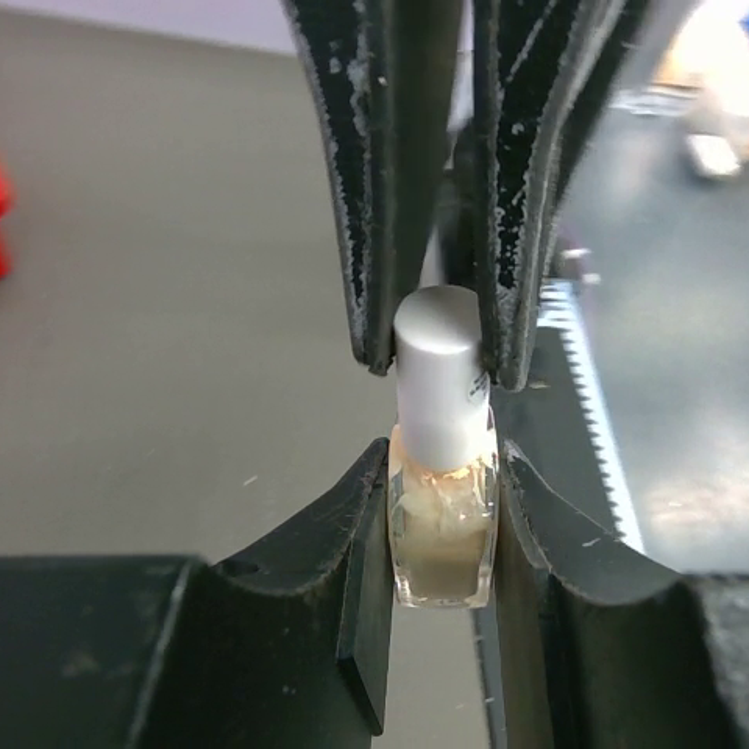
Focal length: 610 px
Would you say the white cap is wider than 1in? Return a boolean. -> False
What's the distance to the white cap from the camera position? A rough figure will do. Reply in plain English. -> Estimated at 4in.
Measured side to side, is the bottle larger than 1.6in? Return a boolean. -> False
